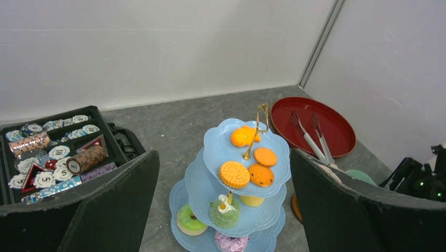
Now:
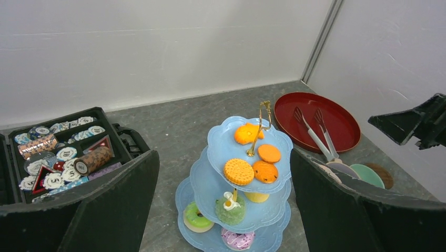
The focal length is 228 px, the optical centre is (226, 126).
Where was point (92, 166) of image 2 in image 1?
[85, 165]
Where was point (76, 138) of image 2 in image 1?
[69, 136]
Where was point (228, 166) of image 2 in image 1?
[224, 168]
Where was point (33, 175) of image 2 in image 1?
[23, 173]
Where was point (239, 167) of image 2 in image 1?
[235, 170]
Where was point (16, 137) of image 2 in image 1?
[7, 134]
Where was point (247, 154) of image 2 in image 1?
[244, 157]
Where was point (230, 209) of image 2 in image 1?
[224, 212]
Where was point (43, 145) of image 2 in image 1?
[35, 143]
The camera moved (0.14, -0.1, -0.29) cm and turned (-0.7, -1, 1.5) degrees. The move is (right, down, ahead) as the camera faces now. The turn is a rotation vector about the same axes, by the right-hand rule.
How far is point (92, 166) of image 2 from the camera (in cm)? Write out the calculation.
Match in image 1: (85, 165)
Lens distortion: small
With the camera's turn undone = (85, 165) rotated by (0.7, 1, -1.5) degrees = (92, 165)
Parallax in y = 165 - 166 = -1 px, too small to triangulate
Estimated depth ≈ 47.0 cm
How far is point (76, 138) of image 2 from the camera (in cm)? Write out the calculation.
Match in image 1: (69, 136)
Lens distortion: small
With the camera's turn undone = (69, 136) rotated by (0.7, 1, -1.5) degrees = (75, 137)
Parallax in x = 75 - 76 = -1 px, too small to triangulate
Estimated depth ≈ 55.9 cm
